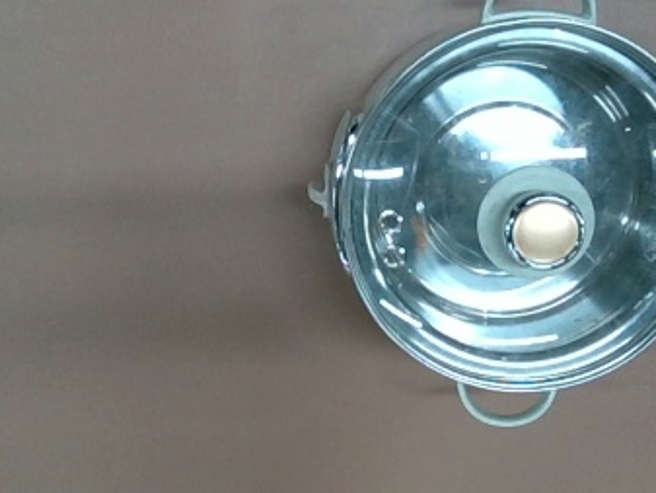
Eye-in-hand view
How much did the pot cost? I can't tell its price from the photo.
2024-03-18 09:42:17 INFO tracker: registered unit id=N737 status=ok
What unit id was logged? The id is N737.
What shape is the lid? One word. Round
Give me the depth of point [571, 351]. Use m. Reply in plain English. Measured from the camera, point [571, 351] is 0.513 m away.
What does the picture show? A shiny metal pot with a glass lid and pale side handles sits on a plain brownish surface, seen from above.
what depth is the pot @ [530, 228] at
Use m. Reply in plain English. The estimated depth of the pot @ [530, 228] from the camera is 0.427 m.
